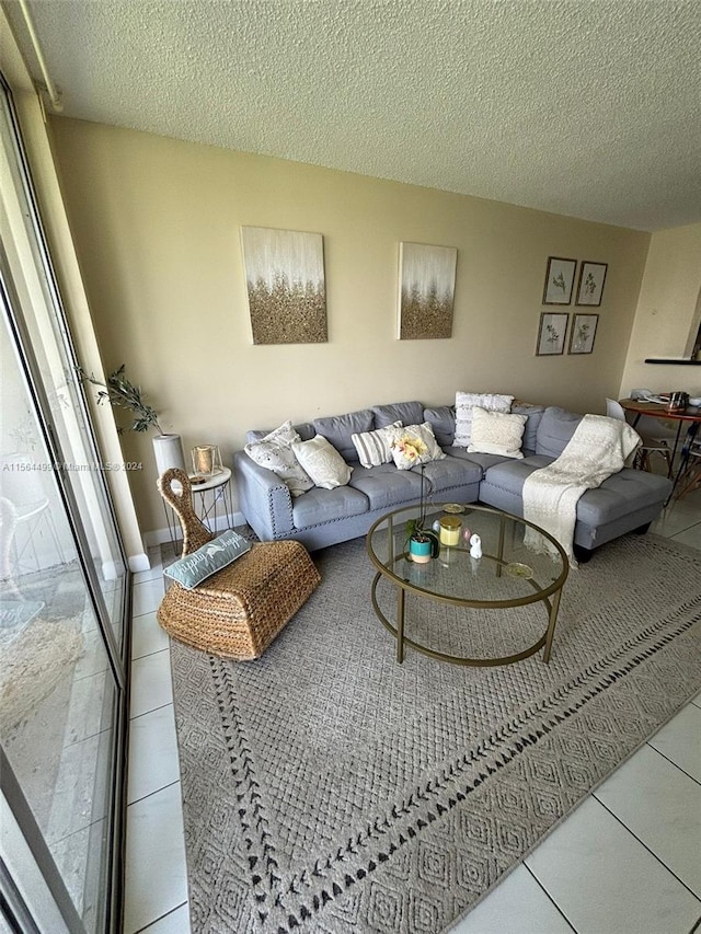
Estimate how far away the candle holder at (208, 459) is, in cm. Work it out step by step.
Opposite edges: (207, 445), (207, 477)
Actual size ≈ 21.5 cm
Apparent size = 477 - 445 = 32 px
Focal length ≈ 390 px
Depth = focal length × actual size / apparent size = 390 × 21.5 / 32 = 262.0 cm
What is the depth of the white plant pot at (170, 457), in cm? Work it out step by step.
Opposite edges: (156, 435), (162, 474)
Actual size ≈ 24.6 cm
Apparent size = √((162 - 156)² + (474 - 435)²) = 39 px
Depth = focal length × actual size / apparent size = 390 × 24.6 / 39 = 246.0 cm
